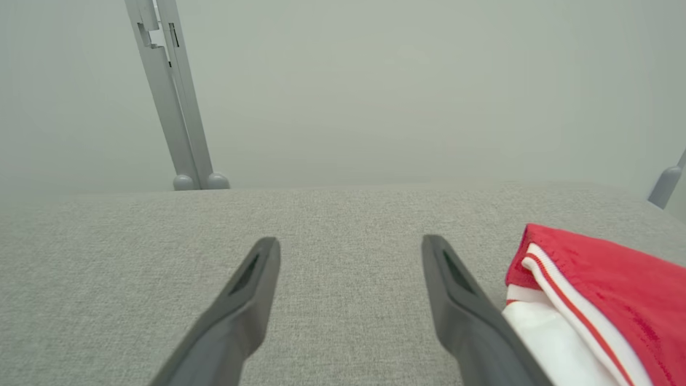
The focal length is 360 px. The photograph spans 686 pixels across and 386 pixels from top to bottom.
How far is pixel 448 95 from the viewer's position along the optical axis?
640 mm

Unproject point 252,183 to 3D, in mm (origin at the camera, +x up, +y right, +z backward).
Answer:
(19, -180, -715)

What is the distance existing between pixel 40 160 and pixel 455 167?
80.5 centimetres

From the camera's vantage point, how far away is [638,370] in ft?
0.436

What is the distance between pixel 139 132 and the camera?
2.149 ft

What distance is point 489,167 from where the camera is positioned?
2.330ft

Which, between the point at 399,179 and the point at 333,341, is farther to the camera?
the point at 399,179

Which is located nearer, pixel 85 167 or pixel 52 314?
pixel 52 314

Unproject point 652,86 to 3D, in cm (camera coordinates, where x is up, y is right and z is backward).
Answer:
(19.3, 55.8, -65.1)

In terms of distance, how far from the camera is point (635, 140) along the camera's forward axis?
0.703 metres

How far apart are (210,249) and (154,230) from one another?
0.227ft

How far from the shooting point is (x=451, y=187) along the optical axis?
1.310 feet

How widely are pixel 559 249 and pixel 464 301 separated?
147 mm

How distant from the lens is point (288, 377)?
0.638ft

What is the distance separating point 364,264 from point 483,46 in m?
0.491

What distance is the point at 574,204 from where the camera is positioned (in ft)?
1.237

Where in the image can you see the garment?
(665, 350)

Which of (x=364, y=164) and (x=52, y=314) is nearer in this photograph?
(x=52, y=314)
